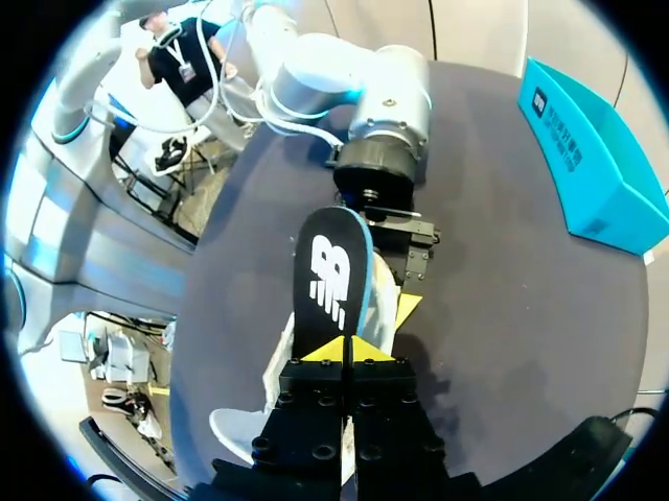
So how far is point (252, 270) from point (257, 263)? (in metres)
0.014 m.

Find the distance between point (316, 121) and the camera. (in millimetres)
282 mm.

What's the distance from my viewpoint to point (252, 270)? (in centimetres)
30.3 cm.

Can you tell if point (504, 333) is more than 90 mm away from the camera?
Yep.

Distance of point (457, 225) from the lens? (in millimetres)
255 mm.

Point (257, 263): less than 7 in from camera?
Nope.

